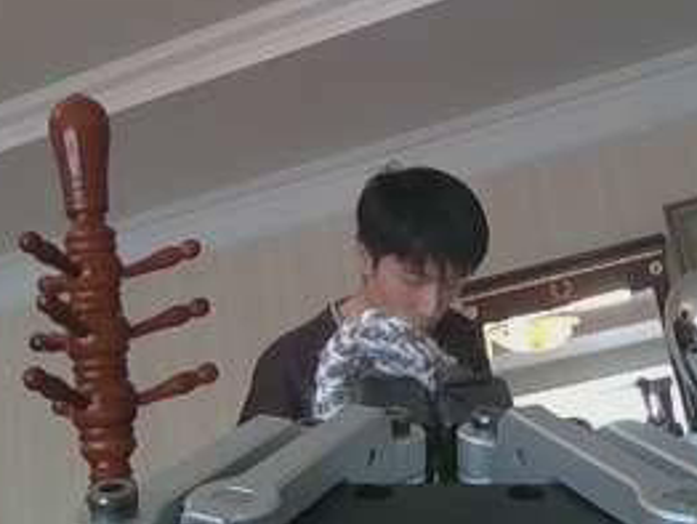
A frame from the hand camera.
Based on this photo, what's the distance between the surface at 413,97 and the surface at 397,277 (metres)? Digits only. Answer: 2.14
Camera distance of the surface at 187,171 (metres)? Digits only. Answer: 4.00
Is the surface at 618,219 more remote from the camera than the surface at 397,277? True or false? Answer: true
